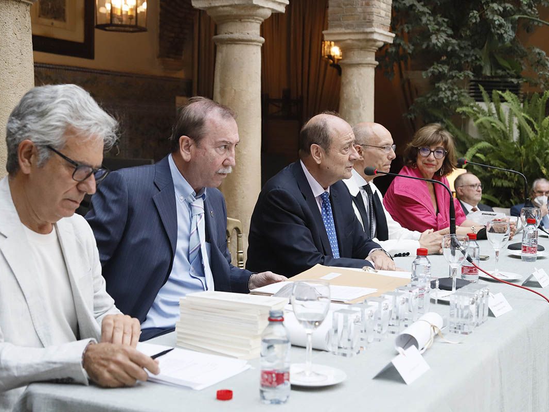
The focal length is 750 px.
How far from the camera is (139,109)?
429 inches

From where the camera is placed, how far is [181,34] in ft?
37.0

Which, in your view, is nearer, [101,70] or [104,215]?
[104,215]

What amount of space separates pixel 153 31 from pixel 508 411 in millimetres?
9624

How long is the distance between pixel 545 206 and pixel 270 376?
4358 mm

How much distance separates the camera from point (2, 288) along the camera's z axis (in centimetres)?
185

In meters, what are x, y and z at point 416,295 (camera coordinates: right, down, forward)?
(0.44, 0.28, 2.33)

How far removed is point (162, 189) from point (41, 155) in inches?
40.0

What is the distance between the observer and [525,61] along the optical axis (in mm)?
10872

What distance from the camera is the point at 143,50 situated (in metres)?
10.8

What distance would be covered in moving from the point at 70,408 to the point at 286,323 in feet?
2.19

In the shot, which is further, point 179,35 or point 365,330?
point 179,35

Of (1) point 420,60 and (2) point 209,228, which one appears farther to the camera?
(1) point 420,60

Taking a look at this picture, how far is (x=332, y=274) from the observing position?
2.85m

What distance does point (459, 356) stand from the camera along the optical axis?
6.65 feet

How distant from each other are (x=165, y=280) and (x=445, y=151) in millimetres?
2891

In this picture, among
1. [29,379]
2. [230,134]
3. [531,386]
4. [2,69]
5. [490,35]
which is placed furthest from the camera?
[490,35]

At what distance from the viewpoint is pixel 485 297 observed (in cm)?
237

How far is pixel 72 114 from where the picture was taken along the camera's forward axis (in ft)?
6.30

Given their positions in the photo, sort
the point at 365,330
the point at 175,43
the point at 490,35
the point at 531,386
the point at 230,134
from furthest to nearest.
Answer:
the point at 175,43
the point at 490,35
the point at 230,134
the point at 531,386
the point at 365,330

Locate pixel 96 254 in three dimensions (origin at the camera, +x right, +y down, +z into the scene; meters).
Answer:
(-0.54, 0.15, 2.28)

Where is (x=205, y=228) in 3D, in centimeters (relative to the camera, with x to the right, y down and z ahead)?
(-28, 9, 306)

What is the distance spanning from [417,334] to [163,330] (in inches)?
44.7
